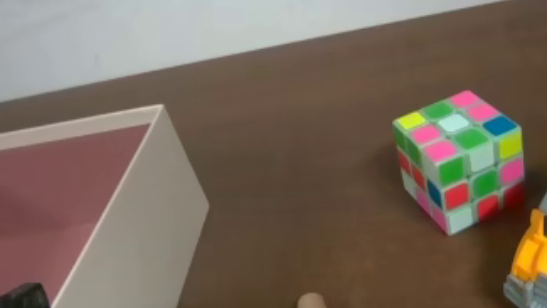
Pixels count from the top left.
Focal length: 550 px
Measure the width of the multicoloured puzzle cube at (458, 138) from the image. A rough figure will do. Answer in a sentence.
The estimated width of the multicoloured puzzle cube at (458, 138) is 80 mm.

Estimate the distance between the camera and the multicoloured puzzle cube at (458, 138). A rough figure will do. Answer in a sentence.
The multicoloured puzzle cube at (458, 138) appears at a camera distance of 313 mm.

